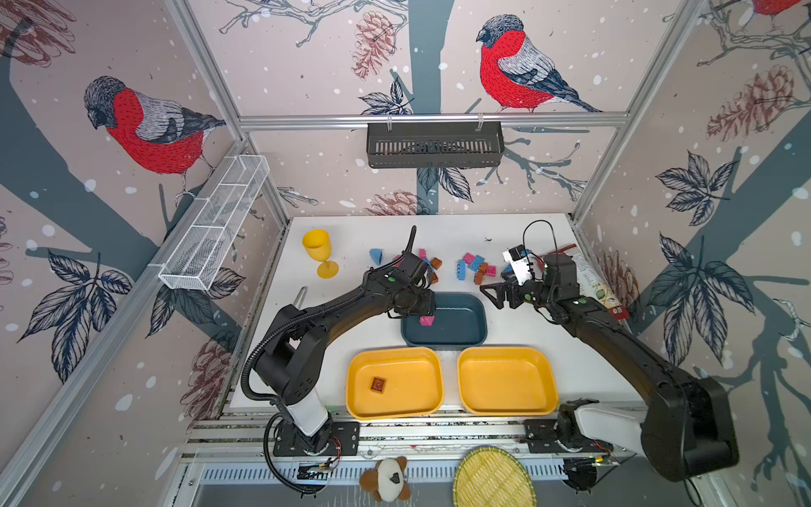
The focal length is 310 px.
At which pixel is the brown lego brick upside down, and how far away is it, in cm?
(377, 384), 81.2 cm
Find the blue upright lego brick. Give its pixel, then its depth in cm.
(461, 269), 106.2 cm
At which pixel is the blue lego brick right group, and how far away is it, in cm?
(477, 260), 110.6 cm
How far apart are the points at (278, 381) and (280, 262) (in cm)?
73.4
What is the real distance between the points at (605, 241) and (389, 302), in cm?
89.7
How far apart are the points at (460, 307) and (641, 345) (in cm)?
52.3
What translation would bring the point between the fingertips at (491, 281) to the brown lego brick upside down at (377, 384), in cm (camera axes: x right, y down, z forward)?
-30.9, 26.9, -3.2
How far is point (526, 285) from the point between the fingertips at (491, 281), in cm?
11.8
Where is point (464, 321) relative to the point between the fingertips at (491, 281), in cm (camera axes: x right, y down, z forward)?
-5.7, 13.4, 9.9
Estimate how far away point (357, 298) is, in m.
0.567
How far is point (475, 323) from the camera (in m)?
0.933
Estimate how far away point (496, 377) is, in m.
0.850
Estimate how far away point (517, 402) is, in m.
0.795
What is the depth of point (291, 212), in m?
1.275
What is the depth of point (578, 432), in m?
0.643
